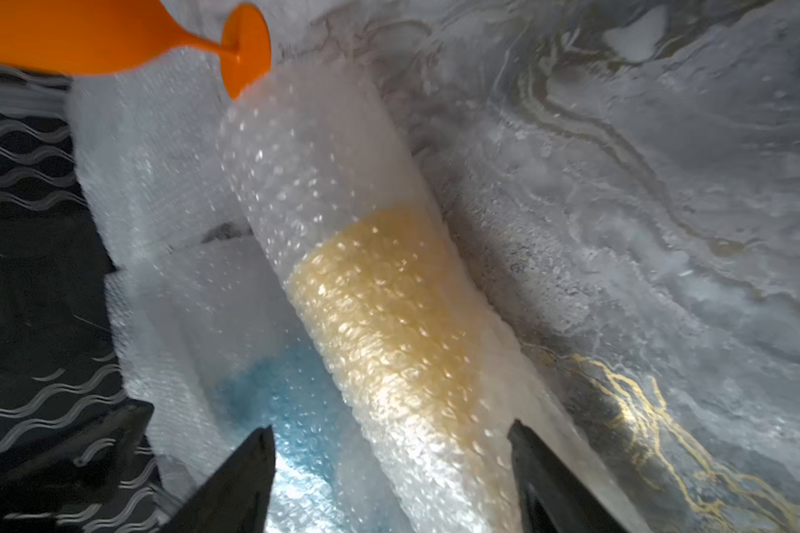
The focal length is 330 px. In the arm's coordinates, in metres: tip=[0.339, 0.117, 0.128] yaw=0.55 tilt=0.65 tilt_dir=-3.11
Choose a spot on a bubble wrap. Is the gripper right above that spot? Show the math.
Bubble wrap: at (437, 380)
Spot straight below the gripper: (481, 362)
Error right in the picture: about -0.015 m
Error up in the picture: about -0.006 m
Picture right, in the arm's axes = (cos(yaw), sin(yaw)) = (cos(0.55), sin(0.55)) = (0.853, 0.523)
Picture up, in the arm's axes = (-sin(yaw), cos(yaw)) = (-0.523, 0.853)
Move = error right * picture right + error up * picture up = -0.015 * (0.853, 0.523) + (-0.006) * (-0.523, 0.853) = (-0.010, -0.013) m
Target = tip + move = (0.339, 0.117) + (-0.010, -0.013) = (0.329, 0.104) m
Length of the move = sqrt((-0.010)^2 + (-0.013)^2) = 0.016 m
Lined up (within 0.02 m)? 0.016 < 0.02, so yes
